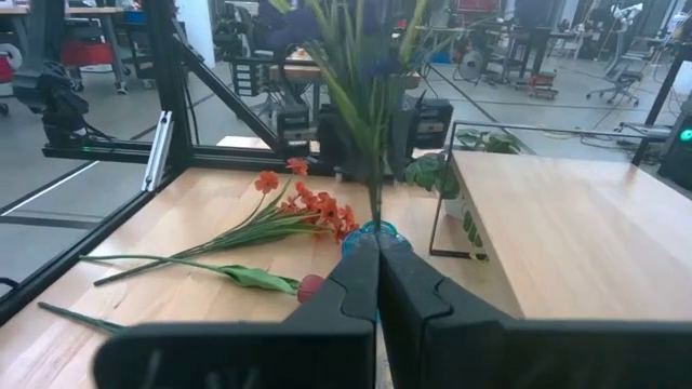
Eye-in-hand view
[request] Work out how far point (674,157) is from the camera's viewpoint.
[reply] approx. 106.1 inches
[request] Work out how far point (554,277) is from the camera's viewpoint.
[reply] approx. 8.2 inches
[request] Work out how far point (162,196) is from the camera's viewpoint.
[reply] approx. 22.4 inches
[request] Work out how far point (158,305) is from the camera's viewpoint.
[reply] approx. 14.4 inches
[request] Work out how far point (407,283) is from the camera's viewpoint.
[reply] approx. 2.9 inches
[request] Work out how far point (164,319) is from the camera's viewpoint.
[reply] approx. 13.7 inches
